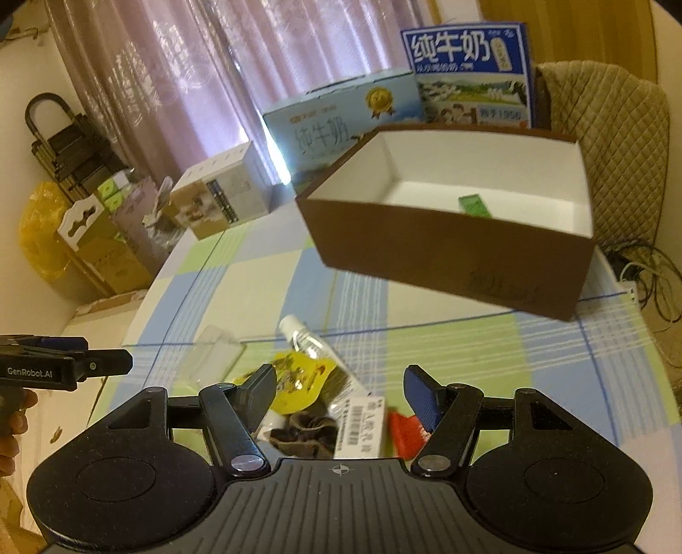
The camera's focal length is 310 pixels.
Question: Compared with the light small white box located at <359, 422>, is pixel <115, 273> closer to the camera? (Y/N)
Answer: N.

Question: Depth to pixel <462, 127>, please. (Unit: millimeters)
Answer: 419

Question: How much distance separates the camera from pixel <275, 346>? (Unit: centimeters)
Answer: 39.2

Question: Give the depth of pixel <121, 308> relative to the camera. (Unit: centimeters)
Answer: 112.6

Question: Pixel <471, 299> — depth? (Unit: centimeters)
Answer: 34.8

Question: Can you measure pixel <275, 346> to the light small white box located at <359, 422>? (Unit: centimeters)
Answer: 16.8

